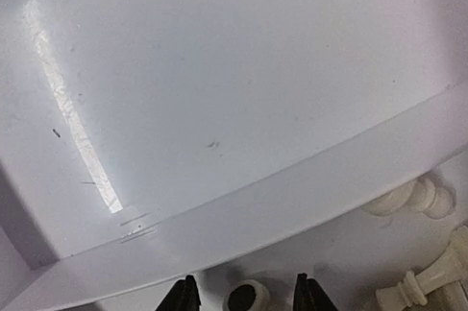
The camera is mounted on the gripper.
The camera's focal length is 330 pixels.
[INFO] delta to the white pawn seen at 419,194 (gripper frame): right by 5.1 cm, up by 3.2 cm, forward by 0.8 cm
